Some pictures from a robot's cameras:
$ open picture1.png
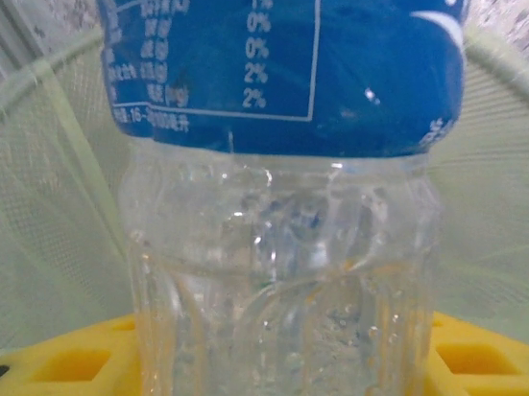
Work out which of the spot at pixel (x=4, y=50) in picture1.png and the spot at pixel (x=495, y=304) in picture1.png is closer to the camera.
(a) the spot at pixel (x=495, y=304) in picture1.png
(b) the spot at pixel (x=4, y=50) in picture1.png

(a)

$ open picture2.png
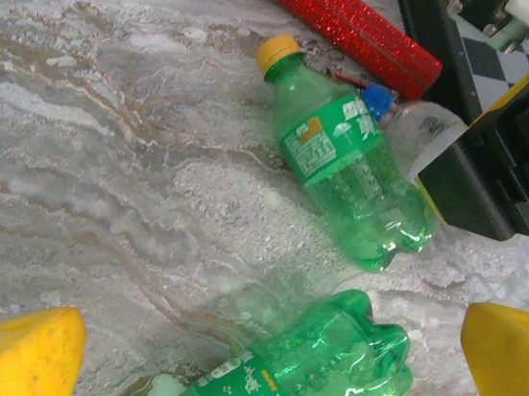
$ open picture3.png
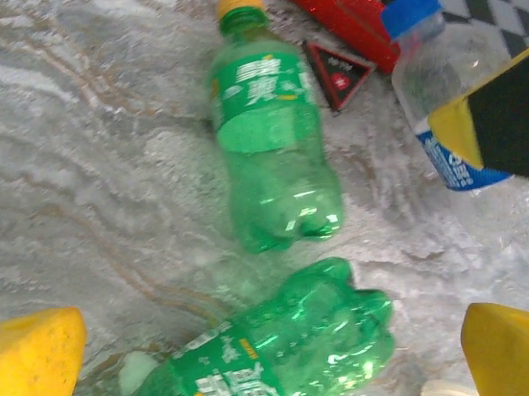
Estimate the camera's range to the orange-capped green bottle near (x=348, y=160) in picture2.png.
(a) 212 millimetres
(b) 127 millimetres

(a)

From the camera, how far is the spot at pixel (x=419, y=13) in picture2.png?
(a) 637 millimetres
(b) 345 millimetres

(b)

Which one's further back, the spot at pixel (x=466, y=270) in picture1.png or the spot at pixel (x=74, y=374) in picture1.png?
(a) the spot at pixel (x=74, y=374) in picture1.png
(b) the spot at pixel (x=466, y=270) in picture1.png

(b)

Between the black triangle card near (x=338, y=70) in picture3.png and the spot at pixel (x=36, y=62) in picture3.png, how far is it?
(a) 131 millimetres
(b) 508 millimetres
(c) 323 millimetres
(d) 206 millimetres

(d)

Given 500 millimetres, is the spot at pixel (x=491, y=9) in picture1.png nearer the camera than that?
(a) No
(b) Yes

(b)

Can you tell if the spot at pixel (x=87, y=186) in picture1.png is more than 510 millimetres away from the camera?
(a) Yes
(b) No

(b)

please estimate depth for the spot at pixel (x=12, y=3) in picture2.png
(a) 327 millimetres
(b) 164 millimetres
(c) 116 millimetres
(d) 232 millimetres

(d)

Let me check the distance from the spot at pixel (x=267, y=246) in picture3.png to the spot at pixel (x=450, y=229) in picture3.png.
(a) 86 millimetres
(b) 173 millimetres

(b)

